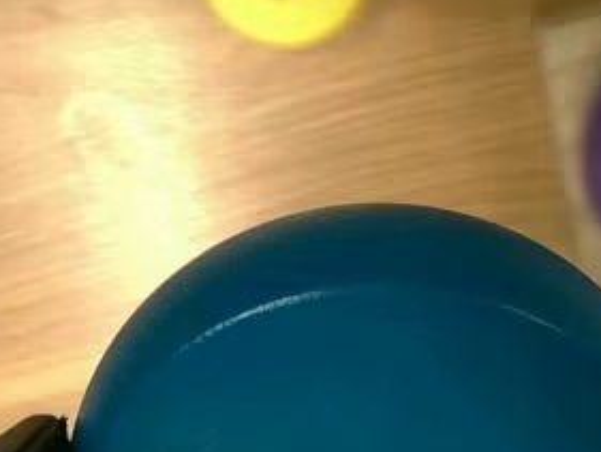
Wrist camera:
Along the viewing direction, how far away is the spot at (285, 367)? Round it. Tell me briefly. It's 0.08 m away.
What distance separates the spot at (142, 211) from the camera? Round it. Tell me briefly. The camera is 0.27 m from the spot at (142, 211).
In terms of distance from the camera, does the spot at (193, 157) exceed the spot at (467, 234)? Reply YES or NO. YES
Where along the depth axis is the spot at (110, 333), counting from the camera? Round it. Tell me briefly. About 0.29 m from the camera.
For the spot at (364, 337) and the spot at (589, 211), whose distance to the camera is larger? Tell me briefly. That's the spot at (589, 211).
Give an estimate of the distance between the spot at (364, 337) and the spot at (589, 211). Round it. Tell me briefly. 0.18 m
distance the spot at (193, 157) and the spot at (467, 234)
Round it. Tell me briefly. 0.18 m
What is the Euclidean distance between the spot at (142, 211) and the spot at (110, 333)? Round it. Tell me briefly. About 0.05 m, straight-line.
